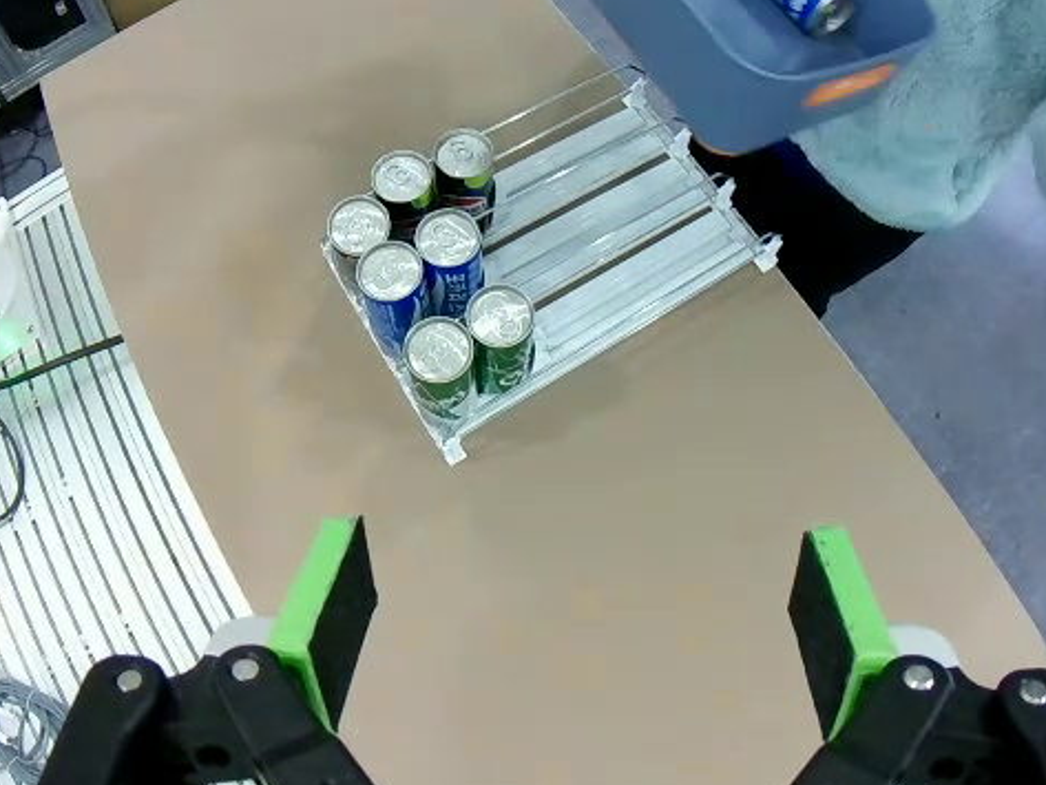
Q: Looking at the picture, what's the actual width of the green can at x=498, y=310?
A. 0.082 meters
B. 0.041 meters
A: B. 0.041 meters
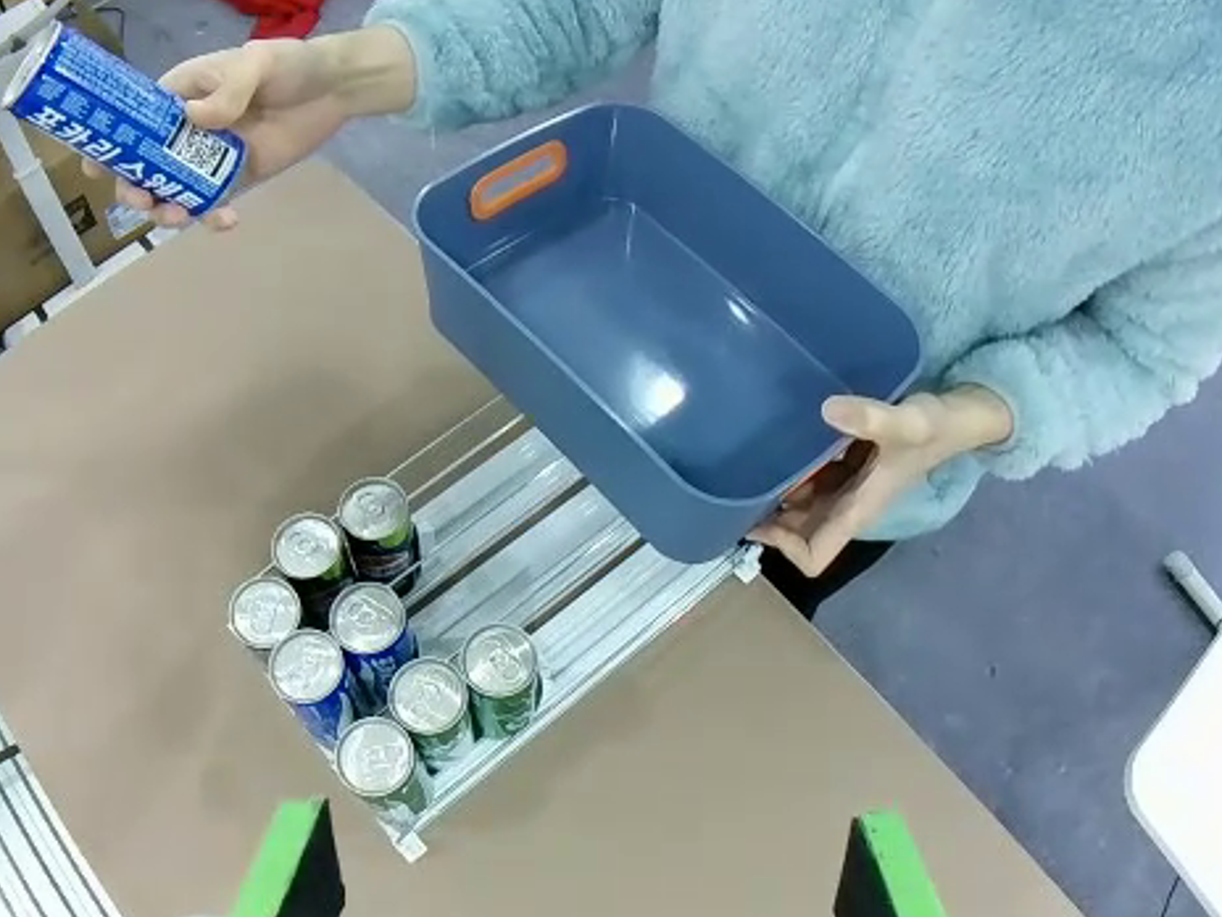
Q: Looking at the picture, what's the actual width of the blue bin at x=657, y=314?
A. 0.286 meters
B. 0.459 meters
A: A. 0.286 meters
